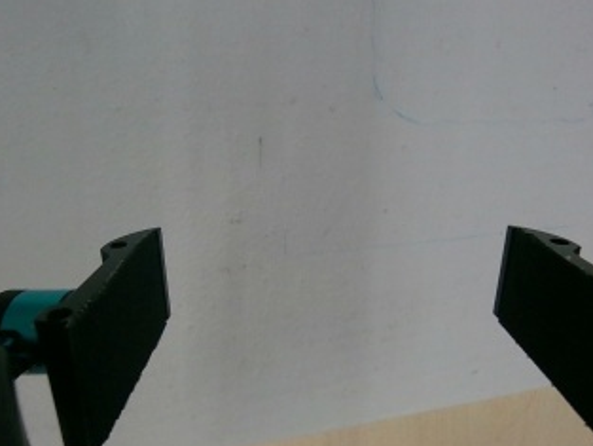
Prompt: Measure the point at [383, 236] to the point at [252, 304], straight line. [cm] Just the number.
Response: 8.5

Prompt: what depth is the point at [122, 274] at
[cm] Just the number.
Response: 7.9

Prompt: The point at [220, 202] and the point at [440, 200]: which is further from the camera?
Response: point at [440, 200]

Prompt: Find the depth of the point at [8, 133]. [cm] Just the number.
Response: 18.0

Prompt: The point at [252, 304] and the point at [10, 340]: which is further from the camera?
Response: point at [252, 304]

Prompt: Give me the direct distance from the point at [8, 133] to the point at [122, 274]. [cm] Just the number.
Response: 14.7

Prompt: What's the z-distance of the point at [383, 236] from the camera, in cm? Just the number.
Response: 24.3

